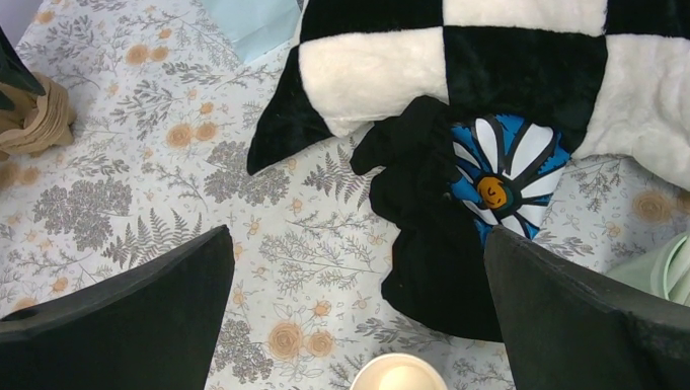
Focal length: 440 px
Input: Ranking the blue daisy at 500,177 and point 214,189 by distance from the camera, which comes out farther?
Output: point 214,189
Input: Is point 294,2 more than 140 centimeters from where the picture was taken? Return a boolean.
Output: False
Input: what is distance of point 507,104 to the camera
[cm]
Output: 43.3
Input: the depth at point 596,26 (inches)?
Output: 14.6
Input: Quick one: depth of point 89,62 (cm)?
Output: 71.6
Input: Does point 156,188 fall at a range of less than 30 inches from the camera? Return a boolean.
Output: True
